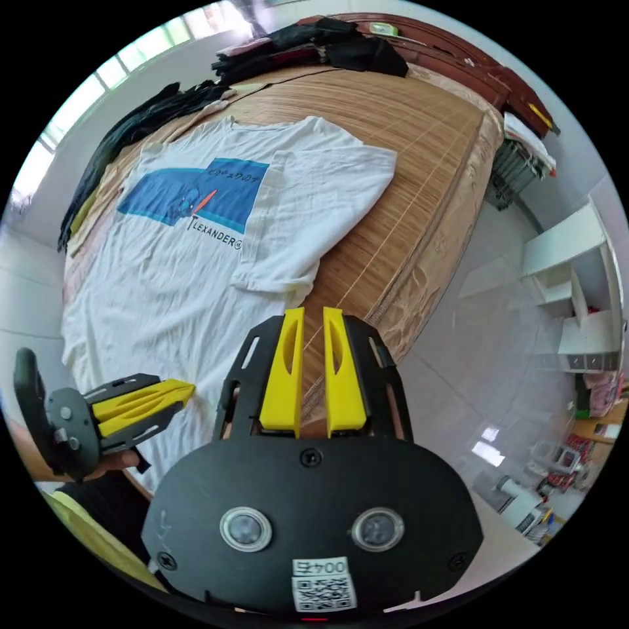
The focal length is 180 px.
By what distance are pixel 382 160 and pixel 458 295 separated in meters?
0.991

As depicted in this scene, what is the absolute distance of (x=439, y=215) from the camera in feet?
0.756

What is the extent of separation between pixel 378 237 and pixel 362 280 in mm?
70

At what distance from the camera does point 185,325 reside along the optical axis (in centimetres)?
22.4

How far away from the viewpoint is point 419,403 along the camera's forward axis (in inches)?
32.09

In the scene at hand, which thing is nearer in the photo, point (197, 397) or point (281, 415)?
point (281, 415)

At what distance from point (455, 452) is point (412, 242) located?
1.307 m

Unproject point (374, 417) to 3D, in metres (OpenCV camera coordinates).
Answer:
(0.021, 0.036, 0.060)

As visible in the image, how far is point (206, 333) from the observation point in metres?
0.221

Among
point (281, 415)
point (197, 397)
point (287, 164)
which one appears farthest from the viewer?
point (287, 164)

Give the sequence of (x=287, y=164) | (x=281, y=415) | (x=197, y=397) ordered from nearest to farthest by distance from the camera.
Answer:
1. (x=281, y=415)
2. (x=197, y=397)
3. (x=287, y=164)

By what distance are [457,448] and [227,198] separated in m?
1.531

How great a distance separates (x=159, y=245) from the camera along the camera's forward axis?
0.250 metres

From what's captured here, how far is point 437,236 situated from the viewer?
232mm

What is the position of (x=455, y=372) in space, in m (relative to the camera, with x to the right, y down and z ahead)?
(0.774, 0.295, 0.820)

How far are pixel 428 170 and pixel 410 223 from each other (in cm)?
15.8

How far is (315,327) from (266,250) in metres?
0.122

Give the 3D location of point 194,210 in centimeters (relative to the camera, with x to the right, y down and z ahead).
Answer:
(-22.5, -19.9, 25.5)

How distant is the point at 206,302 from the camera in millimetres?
227

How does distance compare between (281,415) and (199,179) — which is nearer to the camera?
(281,415)

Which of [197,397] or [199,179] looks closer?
[197,397]

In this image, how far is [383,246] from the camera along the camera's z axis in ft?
0.751

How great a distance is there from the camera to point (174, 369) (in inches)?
8.53
